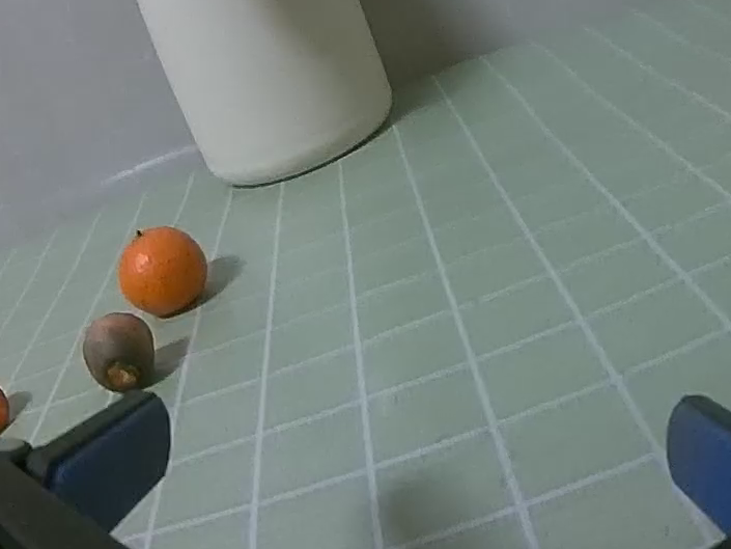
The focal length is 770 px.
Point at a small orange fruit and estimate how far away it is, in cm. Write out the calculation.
Position in the image: (160, 269)
Opposite edges: (162, 227), (162, 317)
Apparent size = 317 - 227 = 90 px
Physical size ≈ 4.0 cm
Distance = focal length × physical size / apparent size = 770 × 4.0 / 90 = 34.2 cm
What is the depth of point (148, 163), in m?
0.576
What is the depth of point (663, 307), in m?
0.228
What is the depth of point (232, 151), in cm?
45.1
